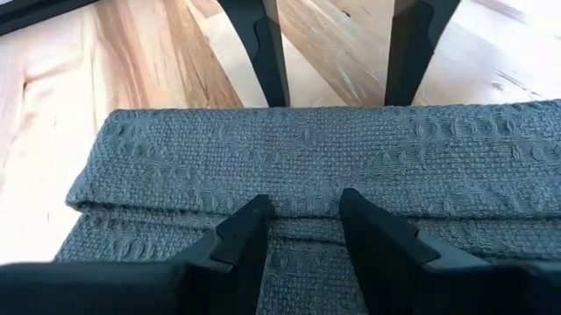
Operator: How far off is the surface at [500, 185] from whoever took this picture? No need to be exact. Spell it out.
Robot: Four inches
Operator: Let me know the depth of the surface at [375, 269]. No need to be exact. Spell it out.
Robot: Three inches
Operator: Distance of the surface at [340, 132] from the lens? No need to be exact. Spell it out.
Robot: Five inches
